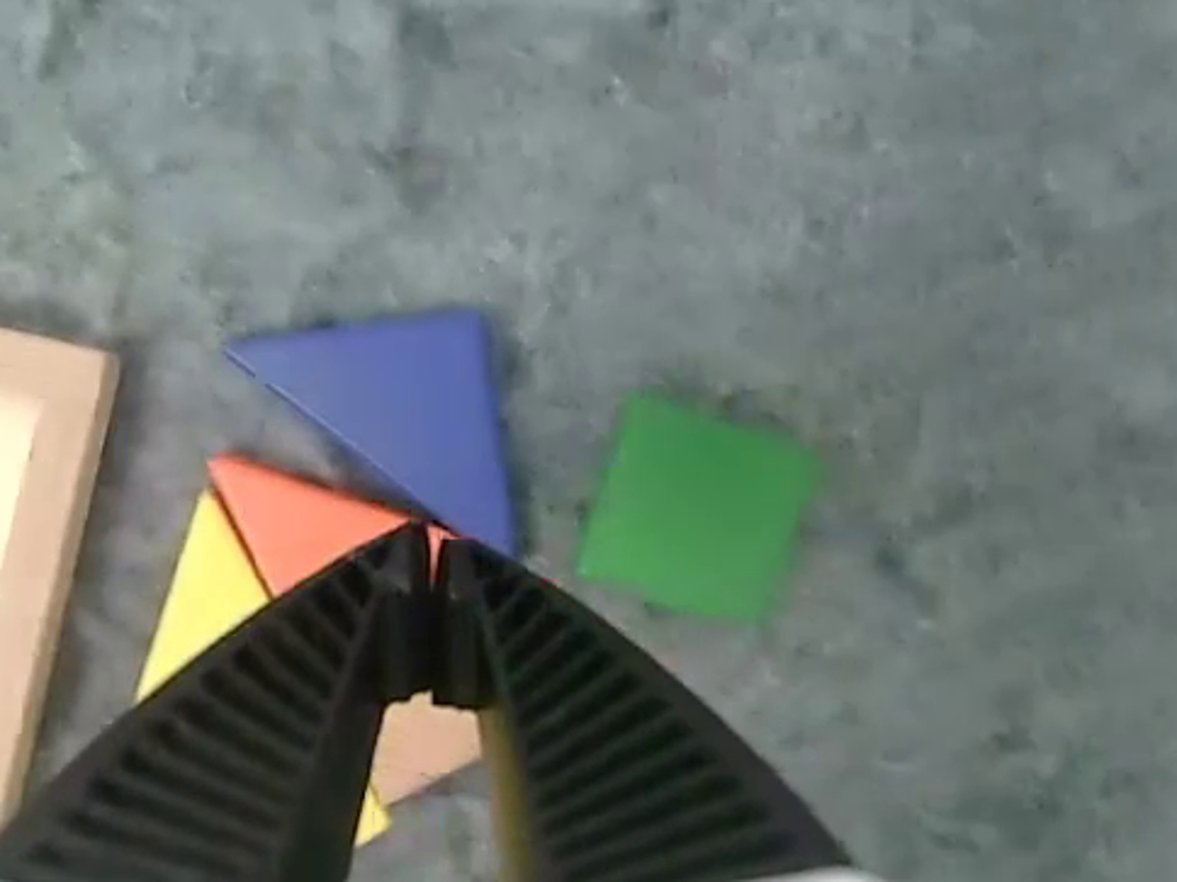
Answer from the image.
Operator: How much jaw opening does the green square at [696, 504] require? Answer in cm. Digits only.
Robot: 3.7
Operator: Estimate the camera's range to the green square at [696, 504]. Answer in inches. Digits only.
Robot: 7.7
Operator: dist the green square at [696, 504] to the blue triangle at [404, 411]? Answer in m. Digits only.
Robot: 0.054
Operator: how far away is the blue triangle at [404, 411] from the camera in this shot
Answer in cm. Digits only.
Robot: 19.1
